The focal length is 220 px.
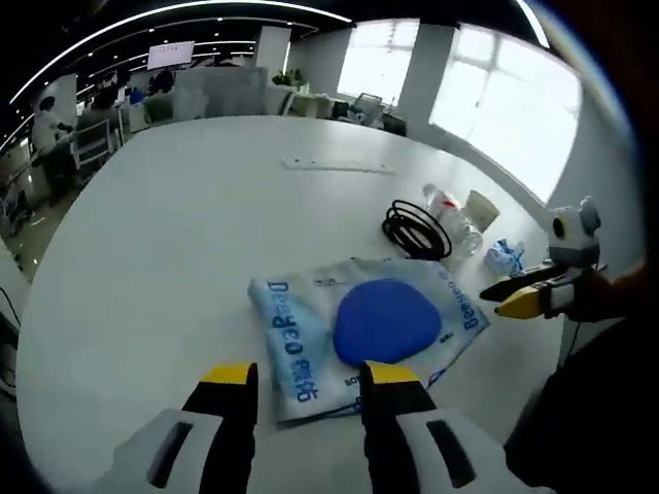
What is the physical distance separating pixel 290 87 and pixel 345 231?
1232mm

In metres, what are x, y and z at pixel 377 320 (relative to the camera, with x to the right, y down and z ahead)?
(0.047, 0.052, 0.179)

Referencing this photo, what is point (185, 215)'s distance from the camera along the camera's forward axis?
0.826 ft

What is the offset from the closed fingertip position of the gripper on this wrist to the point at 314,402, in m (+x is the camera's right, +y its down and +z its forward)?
(-0.003, 0.049, 0.003)

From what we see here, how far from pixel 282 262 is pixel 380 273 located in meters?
0.102

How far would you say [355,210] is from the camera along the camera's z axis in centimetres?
30.5

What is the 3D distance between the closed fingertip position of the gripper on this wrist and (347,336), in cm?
4.7

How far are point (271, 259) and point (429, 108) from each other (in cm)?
309.3

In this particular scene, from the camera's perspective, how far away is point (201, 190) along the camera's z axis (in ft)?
0.967

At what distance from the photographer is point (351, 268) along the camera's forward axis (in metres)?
0.216

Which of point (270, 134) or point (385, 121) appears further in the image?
point (385, 121)

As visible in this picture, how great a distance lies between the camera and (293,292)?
184 millimetres

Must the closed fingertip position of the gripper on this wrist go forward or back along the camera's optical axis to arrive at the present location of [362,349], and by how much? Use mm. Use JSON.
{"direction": "forward", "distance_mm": 35}

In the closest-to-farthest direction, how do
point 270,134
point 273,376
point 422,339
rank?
1. point 273,376
2. point 422,339
3. point 270,134

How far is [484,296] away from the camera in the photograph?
0.692 feet

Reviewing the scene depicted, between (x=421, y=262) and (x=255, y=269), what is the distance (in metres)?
0.183

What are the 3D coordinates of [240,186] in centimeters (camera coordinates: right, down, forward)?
(-12.9, -11.5, 31.1)

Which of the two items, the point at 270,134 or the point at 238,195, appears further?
the point at 270,134

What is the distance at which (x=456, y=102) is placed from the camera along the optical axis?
1751 millimetres

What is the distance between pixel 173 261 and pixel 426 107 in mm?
3189

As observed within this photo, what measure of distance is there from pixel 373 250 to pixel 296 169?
221 millimetres

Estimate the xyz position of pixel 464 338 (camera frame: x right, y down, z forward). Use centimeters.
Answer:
(14.5, 8.0, 17.7)

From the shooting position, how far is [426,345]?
17.0cm

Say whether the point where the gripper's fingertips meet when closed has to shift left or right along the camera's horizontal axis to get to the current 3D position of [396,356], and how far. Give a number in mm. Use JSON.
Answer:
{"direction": "right", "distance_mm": 63}

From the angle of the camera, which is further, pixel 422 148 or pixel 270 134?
pixel 422 148

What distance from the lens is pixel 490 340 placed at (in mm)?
187

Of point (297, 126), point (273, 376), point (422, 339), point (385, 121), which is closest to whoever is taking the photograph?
point (273, 376)
